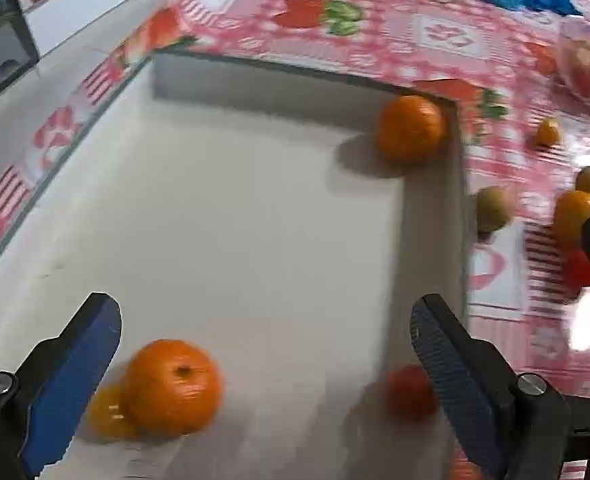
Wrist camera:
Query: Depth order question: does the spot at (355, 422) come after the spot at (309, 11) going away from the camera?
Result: No
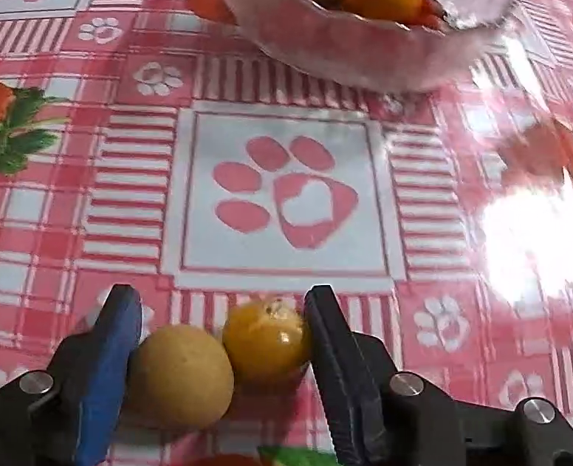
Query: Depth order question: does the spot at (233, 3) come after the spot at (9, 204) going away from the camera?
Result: Yes
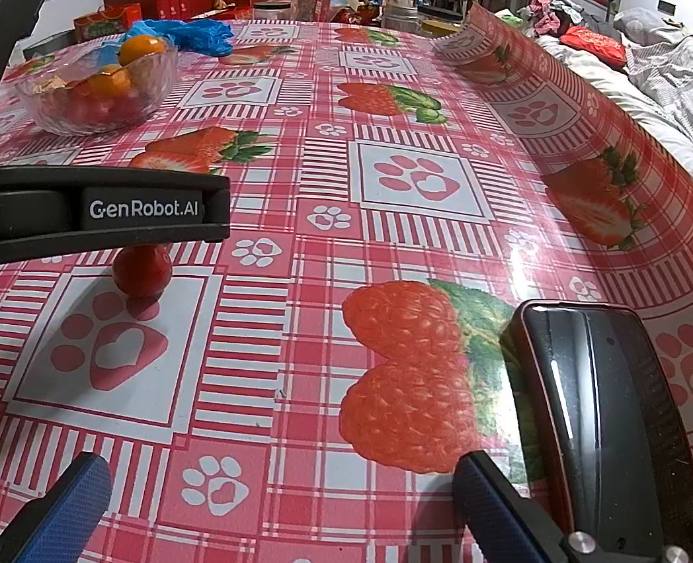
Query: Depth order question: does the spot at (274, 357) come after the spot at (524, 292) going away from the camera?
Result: No
